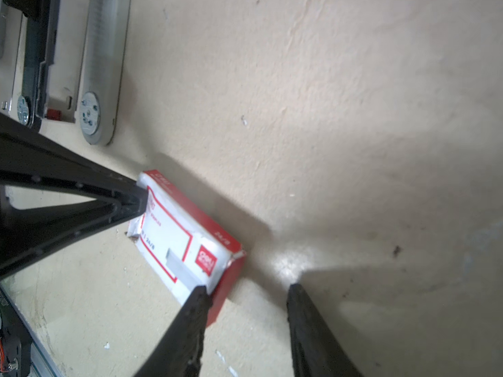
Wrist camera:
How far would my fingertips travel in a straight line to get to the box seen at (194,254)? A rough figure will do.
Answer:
3 cm
